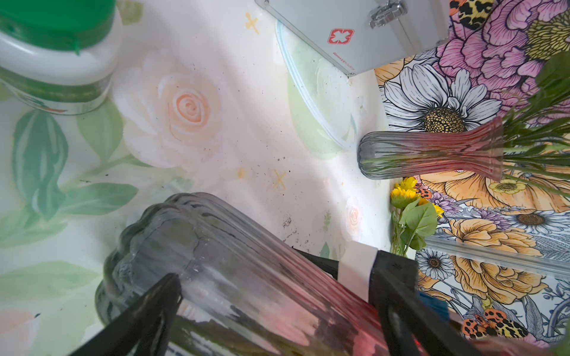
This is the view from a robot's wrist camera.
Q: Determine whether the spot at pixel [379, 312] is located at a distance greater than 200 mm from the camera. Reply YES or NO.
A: NO.
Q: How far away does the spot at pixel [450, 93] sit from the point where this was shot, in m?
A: Approximately 0.471 m.
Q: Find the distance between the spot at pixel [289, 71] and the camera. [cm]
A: Approximately 28.7 cm.
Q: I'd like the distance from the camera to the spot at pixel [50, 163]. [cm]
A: Approximately 12.8 cm.
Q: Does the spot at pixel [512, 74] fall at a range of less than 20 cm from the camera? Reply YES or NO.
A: NO.
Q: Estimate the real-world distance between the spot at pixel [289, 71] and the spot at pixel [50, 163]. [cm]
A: Approximately 26.1 cm.
